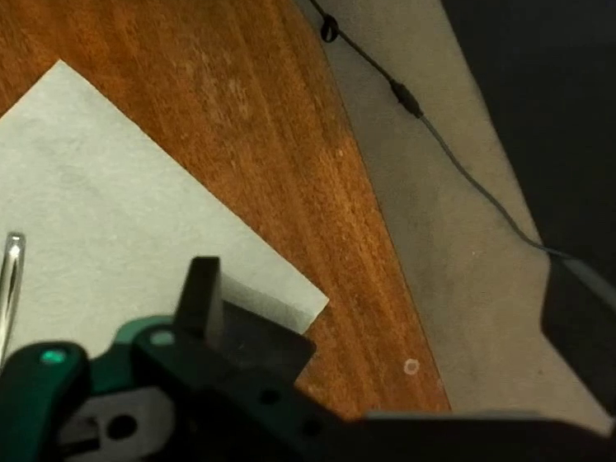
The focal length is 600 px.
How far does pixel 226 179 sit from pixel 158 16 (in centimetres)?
13.2

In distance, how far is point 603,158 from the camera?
146.2cm

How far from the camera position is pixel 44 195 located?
42.8cm

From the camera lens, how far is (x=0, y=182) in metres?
0.417

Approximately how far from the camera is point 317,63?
1.574 feet

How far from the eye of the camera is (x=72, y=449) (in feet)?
0.324

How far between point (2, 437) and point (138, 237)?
378 mm

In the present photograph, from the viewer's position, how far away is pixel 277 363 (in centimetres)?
46.9

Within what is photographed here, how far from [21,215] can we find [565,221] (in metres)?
1.306

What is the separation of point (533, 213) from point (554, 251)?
110 mm

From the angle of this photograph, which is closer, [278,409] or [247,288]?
[278,409]

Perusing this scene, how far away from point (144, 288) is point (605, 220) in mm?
1321

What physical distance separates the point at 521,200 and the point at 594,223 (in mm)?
209

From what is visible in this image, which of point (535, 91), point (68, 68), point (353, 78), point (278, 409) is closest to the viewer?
point (278, 409)

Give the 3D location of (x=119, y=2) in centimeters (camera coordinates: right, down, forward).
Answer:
(-13.7, -16.7, 42.9)

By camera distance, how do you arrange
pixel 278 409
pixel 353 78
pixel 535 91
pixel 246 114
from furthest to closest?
pixel 535 91 > pixel 353 78 > pixel 246 114 > pixel 278 409

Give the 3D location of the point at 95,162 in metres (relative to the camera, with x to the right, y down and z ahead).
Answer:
(-0.158, -0.051, 0.437)

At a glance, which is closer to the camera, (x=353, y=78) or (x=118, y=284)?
(x=118, y=284)

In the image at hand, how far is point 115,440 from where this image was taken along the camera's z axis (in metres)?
0.113

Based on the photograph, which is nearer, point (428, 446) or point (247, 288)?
point (428, 446)

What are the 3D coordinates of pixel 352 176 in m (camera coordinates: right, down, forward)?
(0.036, -0.045, 0.501)

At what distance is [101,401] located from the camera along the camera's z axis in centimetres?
10.8

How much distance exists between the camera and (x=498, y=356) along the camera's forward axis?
1.457 meters
